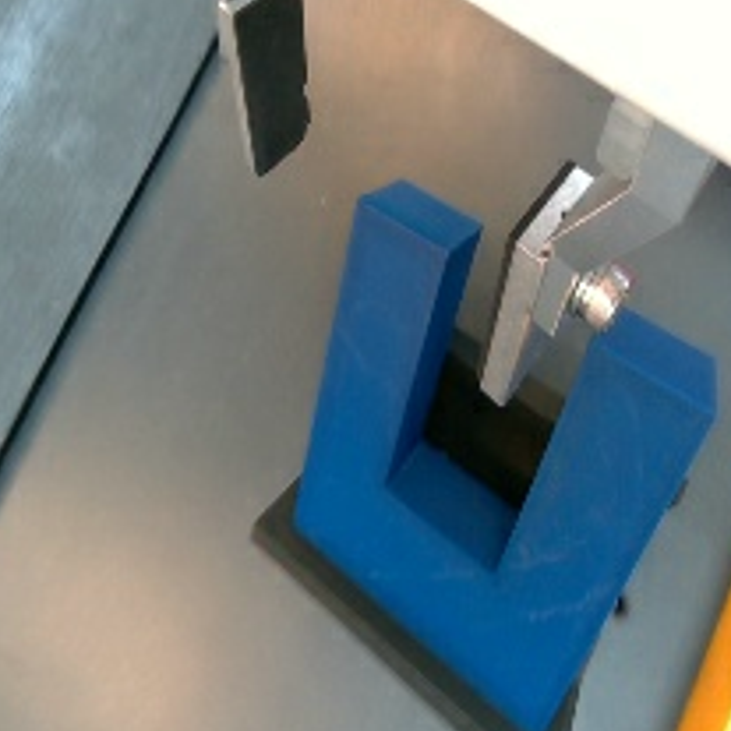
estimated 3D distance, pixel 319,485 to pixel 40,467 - 169 millimetres
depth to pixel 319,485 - 196 millimetres
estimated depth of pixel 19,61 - 260 millimetres
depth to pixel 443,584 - 180 millimetres
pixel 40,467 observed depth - 275 millimetres
